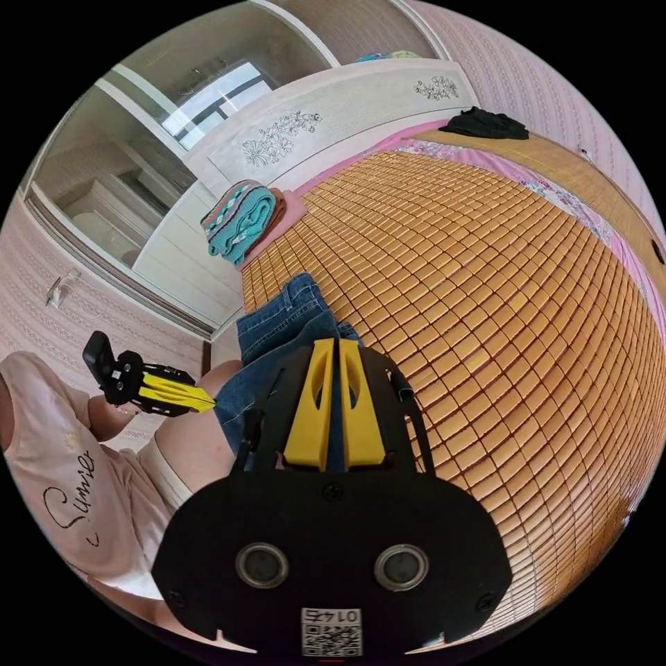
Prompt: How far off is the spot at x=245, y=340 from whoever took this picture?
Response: approx. 34.2 cm

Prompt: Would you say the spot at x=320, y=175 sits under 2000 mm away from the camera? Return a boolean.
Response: true

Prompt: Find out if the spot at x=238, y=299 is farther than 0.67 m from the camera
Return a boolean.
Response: true

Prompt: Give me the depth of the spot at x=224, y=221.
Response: approx. 50.7 cm

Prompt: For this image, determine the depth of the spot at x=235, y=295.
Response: approx. 133.5 cm

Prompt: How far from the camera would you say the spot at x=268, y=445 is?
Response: approx. 6.1 cm

